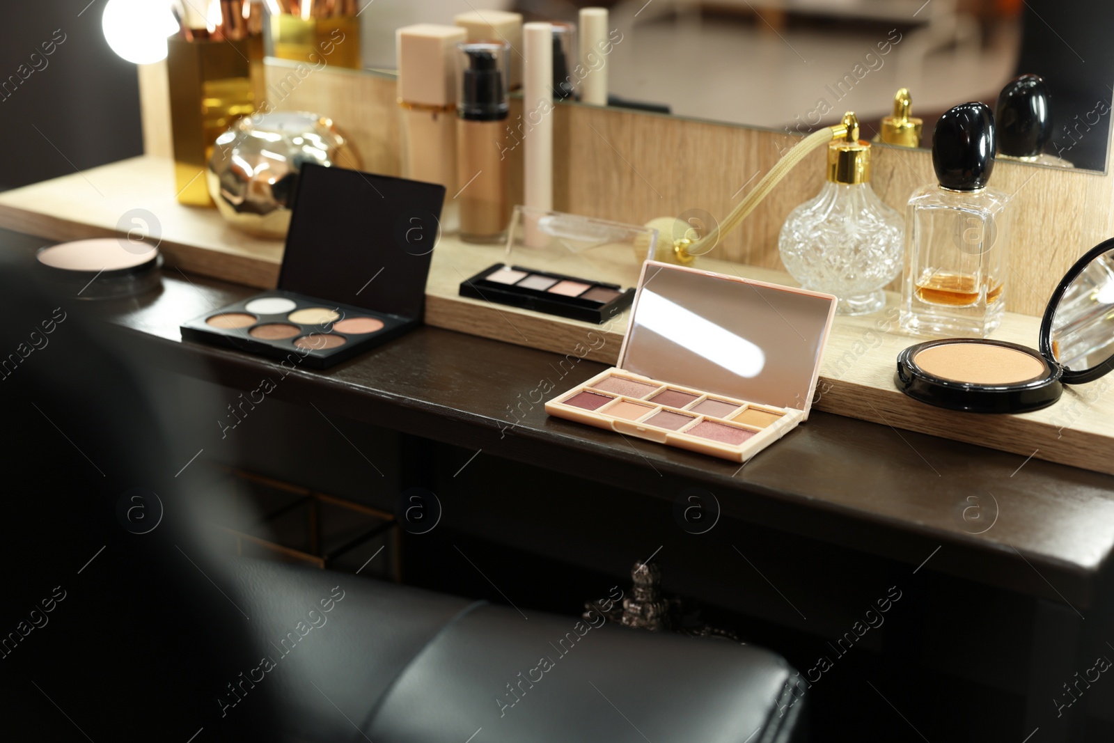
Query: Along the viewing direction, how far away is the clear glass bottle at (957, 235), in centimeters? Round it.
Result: 96 cm or so.
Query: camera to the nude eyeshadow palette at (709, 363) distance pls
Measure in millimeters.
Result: That's 945 mm.
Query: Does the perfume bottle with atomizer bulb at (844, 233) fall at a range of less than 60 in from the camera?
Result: yes
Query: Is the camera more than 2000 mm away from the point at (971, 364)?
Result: no
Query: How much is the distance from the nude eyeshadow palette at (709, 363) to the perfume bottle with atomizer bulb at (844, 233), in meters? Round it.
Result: Approximately 0.12 m.
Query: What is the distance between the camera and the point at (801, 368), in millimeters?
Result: Estimated at 922 mm.
